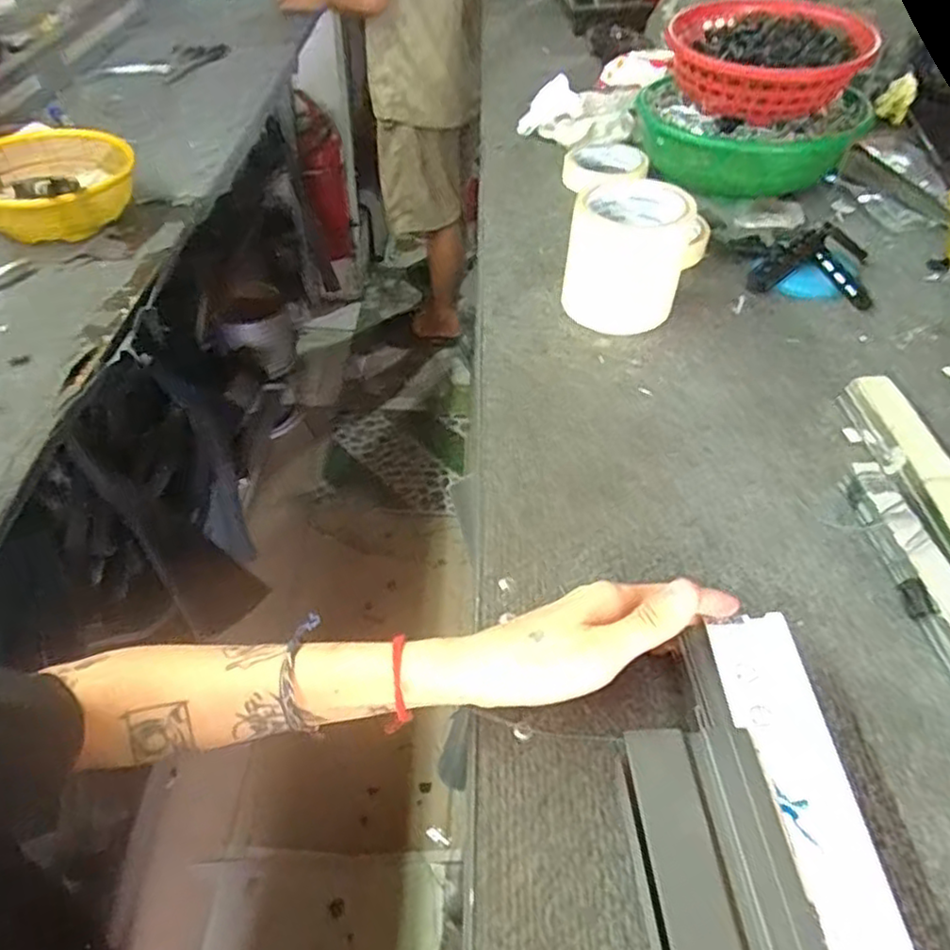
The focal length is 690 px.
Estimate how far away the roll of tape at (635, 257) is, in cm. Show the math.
Opposite edges: (633, 180), (633, 337)
Physical size ≈ 13.4 cm
Apparent size = 337 - 180 = 157 px
Depth = focal length × physical size / apparent size = 690 × 13.4 / 157 = 58.9 cm
